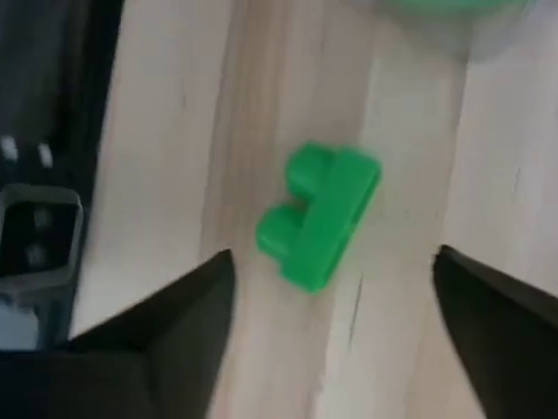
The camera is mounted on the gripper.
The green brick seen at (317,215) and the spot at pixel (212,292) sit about 9.3 cm from each other.
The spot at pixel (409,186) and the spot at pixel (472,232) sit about 3.7 cm from each other.
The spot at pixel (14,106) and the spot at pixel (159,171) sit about 8.8 cm from each other.
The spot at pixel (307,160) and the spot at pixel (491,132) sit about 9.0 cm from each other.
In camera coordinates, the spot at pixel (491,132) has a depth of 17.4 cm.
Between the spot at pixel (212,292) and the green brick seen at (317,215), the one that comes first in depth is the spot at pixel (212,292).
